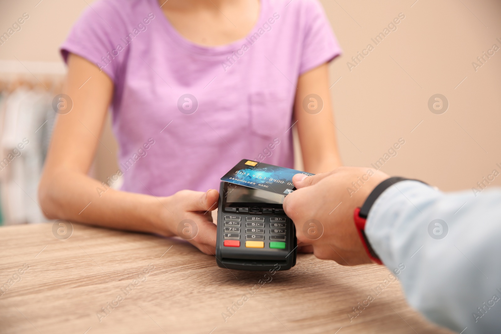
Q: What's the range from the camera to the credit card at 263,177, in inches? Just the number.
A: 22.0
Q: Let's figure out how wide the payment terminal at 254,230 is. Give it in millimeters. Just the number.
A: 84
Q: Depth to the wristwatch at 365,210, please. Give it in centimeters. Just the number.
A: 43.0
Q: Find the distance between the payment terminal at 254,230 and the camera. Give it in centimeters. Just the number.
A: 52.0
